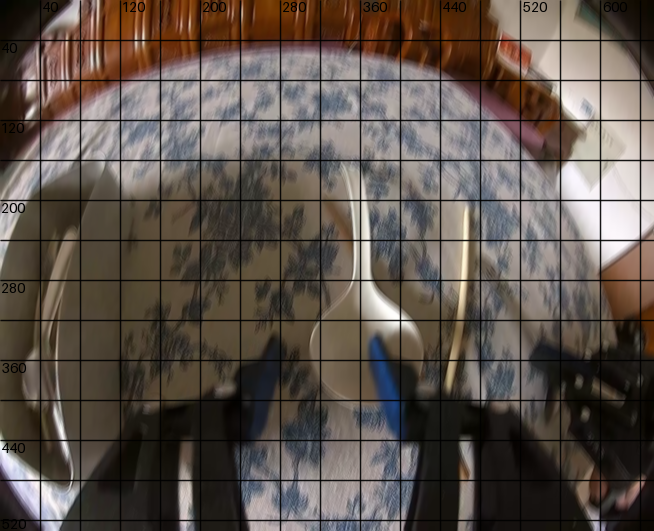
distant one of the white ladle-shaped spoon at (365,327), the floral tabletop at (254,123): the floral tabletop
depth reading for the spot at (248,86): 25.3 centimetres
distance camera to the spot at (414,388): 7.8 centimetres
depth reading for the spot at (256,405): 7.2 centimetres
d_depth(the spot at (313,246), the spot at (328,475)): 5.5 centimetres
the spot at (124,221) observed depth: 13.5 centimetres
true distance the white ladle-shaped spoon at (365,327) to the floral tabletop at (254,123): 22.1 centimetres
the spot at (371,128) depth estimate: 22.8 centimetres
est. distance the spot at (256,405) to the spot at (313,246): 10.6 centimetres
